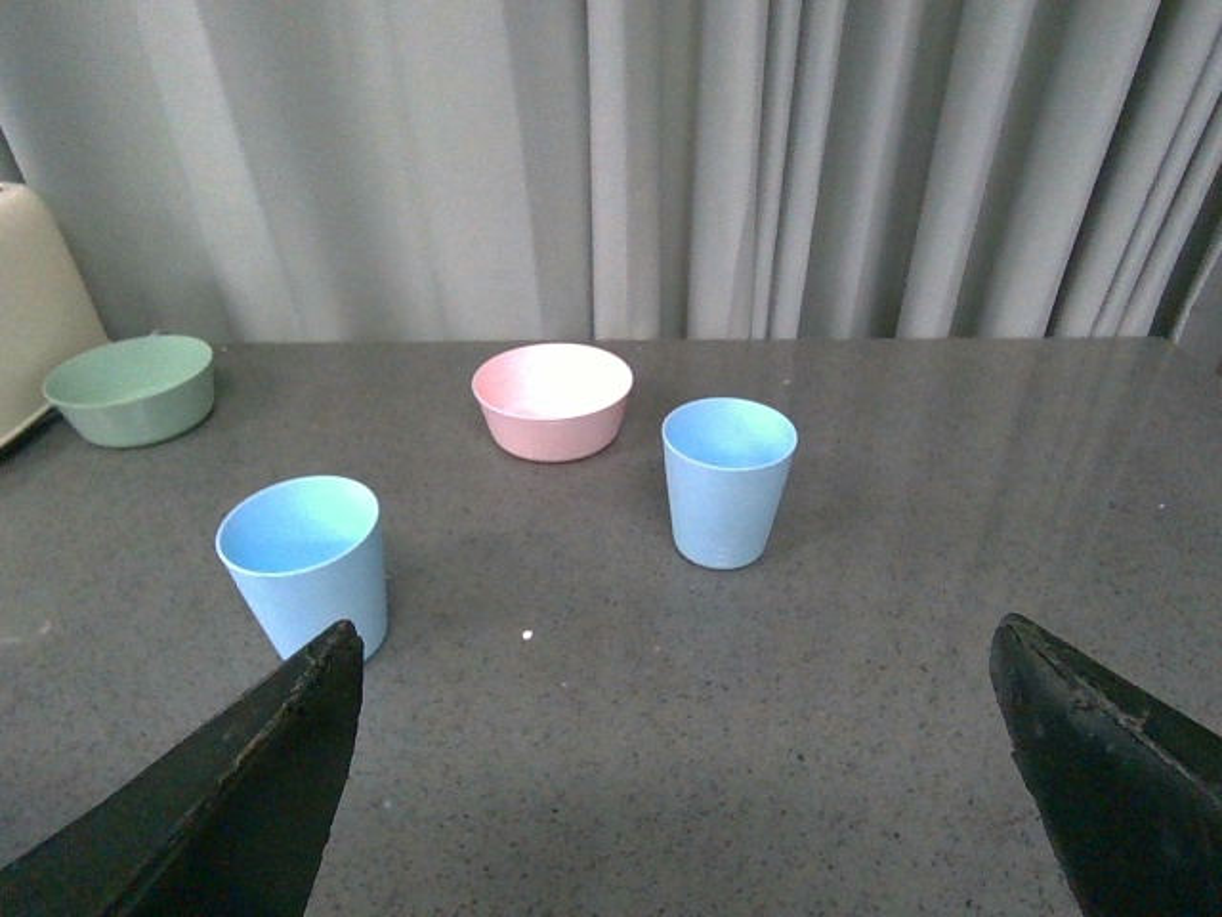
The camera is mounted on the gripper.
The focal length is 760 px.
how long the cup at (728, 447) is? I'd say 10.4 cm.
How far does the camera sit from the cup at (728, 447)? I'd estimate 47.5 cm.
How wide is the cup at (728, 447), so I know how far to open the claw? Somewhere near 6.7 cm.
